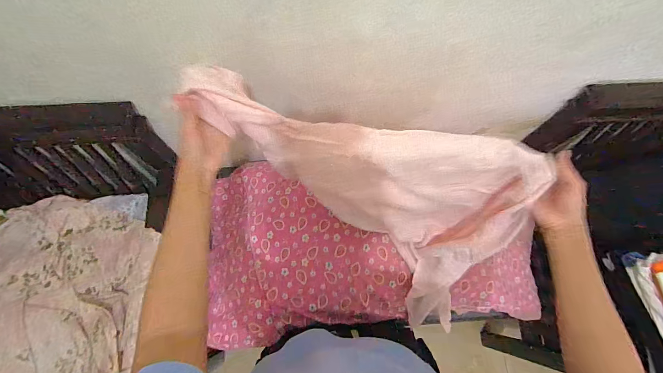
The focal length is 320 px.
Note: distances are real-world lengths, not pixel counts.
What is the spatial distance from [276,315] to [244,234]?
21.7cm

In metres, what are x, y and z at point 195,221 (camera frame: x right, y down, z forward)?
(-0.182, 0.047, 0.424)

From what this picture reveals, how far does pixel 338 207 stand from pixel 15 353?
960mm

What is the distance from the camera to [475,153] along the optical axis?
51.2 cm

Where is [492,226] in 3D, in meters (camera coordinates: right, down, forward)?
(0.294, 0.073, 0.578)

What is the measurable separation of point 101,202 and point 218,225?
1.127 feet

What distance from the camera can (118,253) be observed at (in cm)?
91.0

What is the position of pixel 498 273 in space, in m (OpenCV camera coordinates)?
(0.432, 0.226, 0.822)

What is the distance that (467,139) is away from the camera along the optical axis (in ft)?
1.656

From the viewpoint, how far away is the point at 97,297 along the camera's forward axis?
85.9 cm

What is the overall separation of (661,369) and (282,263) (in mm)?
869

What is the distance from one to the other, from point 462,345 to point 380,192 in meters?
1.038

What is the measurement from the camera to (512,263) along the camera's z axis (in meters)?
0.845

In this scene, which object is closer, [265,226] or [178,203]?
[178,203]

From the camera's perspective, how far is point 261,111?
1.531ft

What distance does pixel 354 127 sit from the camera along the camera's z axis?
0.512m

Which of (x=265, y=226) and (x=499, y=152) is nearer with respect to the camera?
(x=499, y=152)

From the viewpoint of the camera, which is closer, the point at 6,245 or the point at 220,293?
the point at 220,293

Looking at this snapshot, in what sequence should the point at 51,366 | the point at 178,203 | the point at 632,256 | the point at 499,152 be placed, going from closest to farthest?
1. the point at 178,203
2. the point at 499,152
3. the point at 632,256
4. the point at 51,366

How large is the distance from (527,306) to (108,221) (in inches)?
46.83

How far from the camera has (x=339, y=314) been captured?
0.749 m

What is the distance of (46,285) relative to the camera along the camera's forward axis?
0.886 metres

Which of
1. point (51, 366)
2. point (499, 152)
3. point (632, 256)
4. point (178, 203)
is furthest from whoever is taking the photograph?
point (51, 366)
